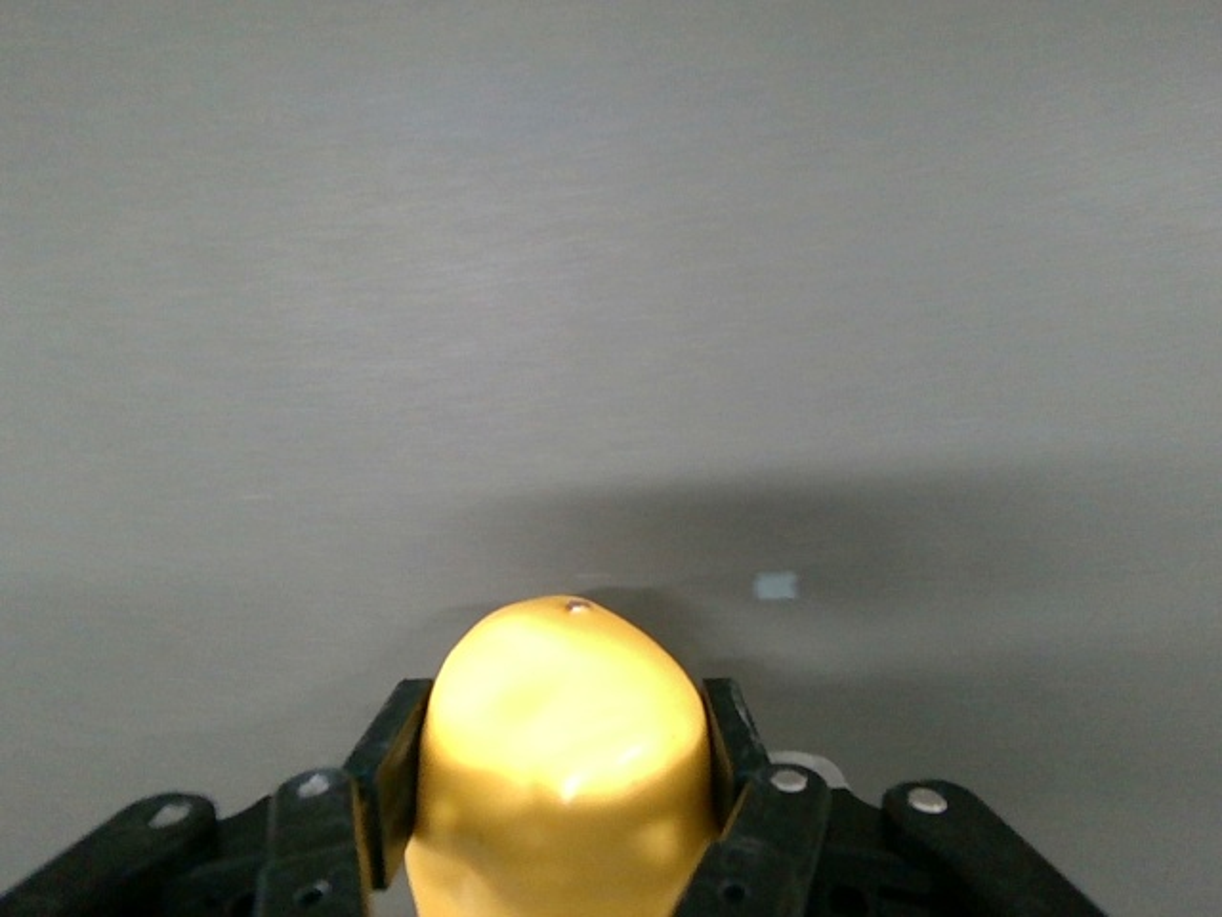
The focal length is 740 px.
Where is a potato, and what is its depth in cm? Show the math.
Pixel: (564, 736)
Edges: (421, 756), (709, 756)
Apparent size = 709 - 421 = 288 px
True size ≈ 5.4 cm
Distance from the camera = focal length × true size / apparent size = 740 × 5.4 / 288 = 13.9 cm
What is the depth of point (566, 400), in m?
0.18
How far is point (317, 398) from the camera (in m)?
0.18
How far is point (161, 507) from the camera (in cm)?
17.9
